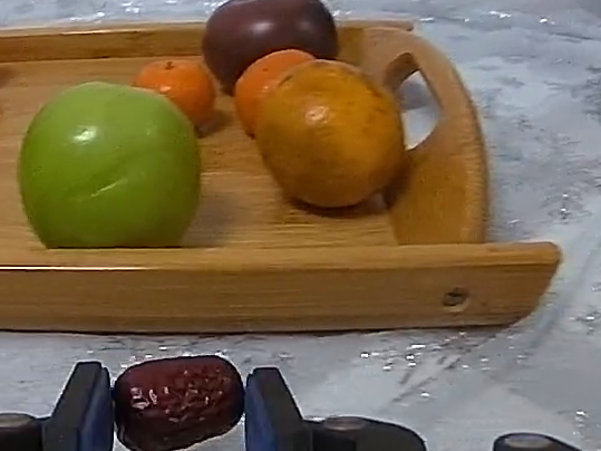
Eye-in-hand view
Prompt: If this photo were flipped left-to-right, on which side would the dark purple-brown fruit at x=173, y=404 appear, right or left?
Response: Right

Prompt: If this picture were rotated 90 degrees counterclockwise, which of the bright green apple or the dark purple-brown fruit at x=173, y=404 would be further left?
Response: The bright green apple

